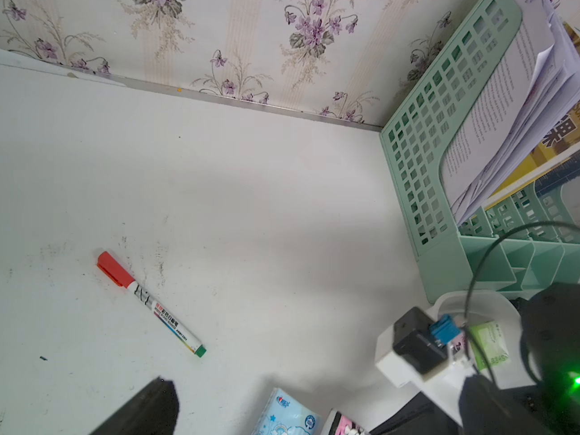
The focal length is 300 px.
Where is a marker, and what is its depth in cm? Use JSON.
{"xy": [109, 265], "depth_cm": 30.8}
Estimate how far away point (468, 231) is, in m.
0.490
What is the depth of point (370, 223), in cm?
48.8
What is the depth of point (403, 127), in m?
0.545
